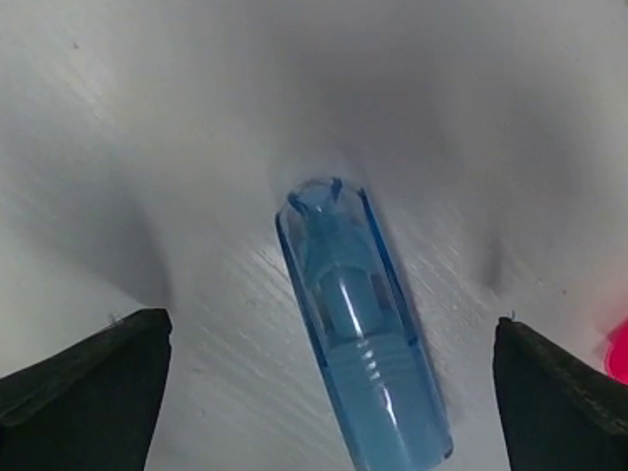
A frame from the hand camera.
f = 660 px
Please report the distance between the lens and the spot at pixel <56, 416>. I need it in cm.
9.4
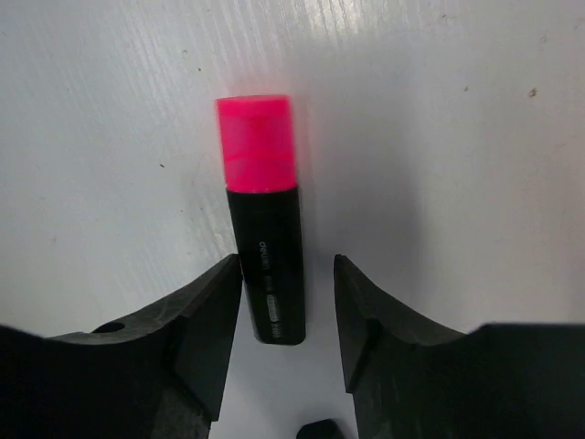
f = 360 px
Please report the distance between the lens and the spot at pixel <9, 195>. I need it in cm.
15.3
